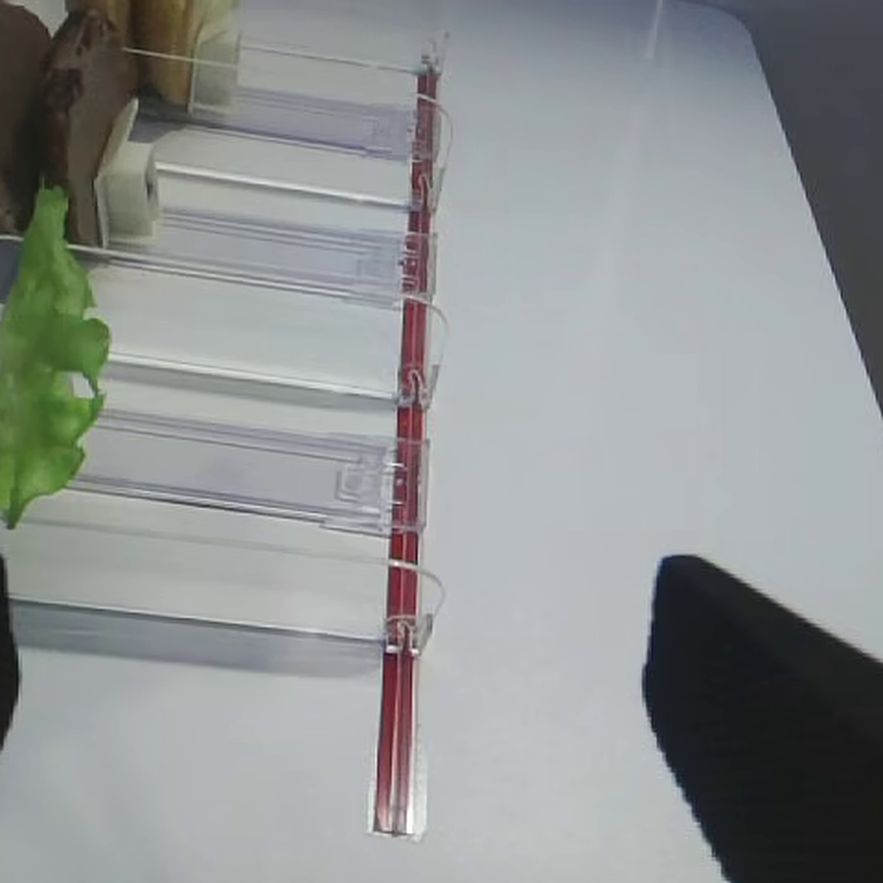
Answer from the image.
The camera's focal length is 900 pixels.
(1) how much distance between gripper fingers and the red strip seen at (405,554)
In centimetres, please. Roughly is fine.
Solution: approximately 20cm
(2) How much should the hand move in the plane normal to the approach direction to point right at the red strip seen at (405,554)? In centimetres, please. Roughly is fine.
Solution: right by 3cm, down by 9cm
